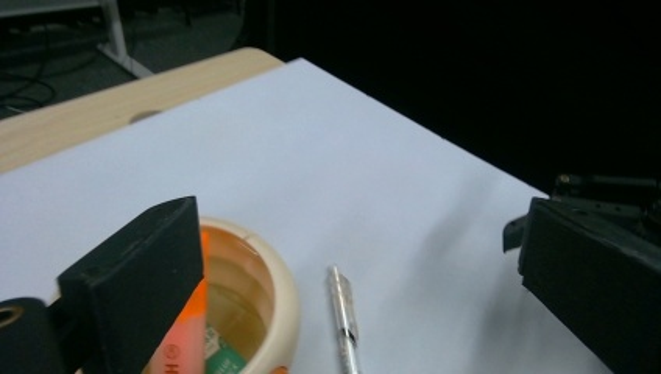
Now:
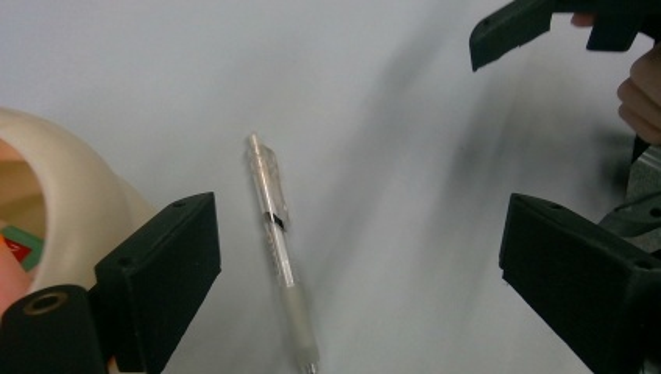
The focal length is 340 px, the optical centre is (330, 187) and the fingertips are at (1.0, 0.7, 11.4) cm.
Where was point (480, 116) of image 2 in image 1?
[503, 284]
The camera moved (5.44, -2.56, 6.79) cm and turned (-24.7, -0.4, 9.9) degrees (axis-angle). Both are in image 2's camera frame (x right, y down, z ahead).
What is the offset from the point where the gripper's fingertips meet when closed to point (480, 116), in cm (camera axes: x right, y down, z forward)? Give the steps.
Match in image 1: (503, 284)
Lens distortion: small
Corrected for the turn = (503, 284) rotated by (24.7, 0.4, -9.9) degrees = (506, 104)
Parallax in x = 506 - 480 = 26 px
Pixels from centre = 506 - 330 = 176 px
Depth = (focal length * move right - pixels from centre * move ahead) / parallax = (340 * 5.44 - 176 * 6.79) / 26 = (1849.6 - 1195.04) / 26 = 654.56 / 26 = 25.2 cm
Right of the camera = (x - centre x) * depth / focal length = (480 - 330) * 25.2 / 340 = 11.1 cm
Down from the camera = (y - centre y) * depth / focal length = (116 - 187) * 25.2 / 340 = -5.3 cm
Offset = (right, down, depth) - fingertips = (11.1, -5.3, 25.2) - (1.0, 0.7, 11.4) = (10.1, -6.0, 13.8) cm
Would the fingertips close on that exact spot? no
